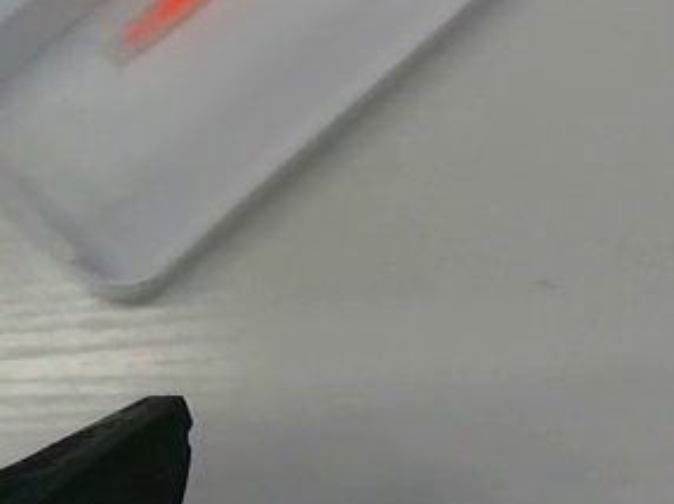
Pixel (130, 321) sits 0.32 meters from the camera.
Along the camera's viewing axis, pixel (628, 352) is 0.35 meters out.
Between pixel (67, 95) and pixel (628, 352), the distance is 0.22 meters.
In camera coordinates, pixel (618, 297) has a depth of 0.35 meters.
From the viewpoint of this photo, pixel (67, 95) is 0.32 meters away.
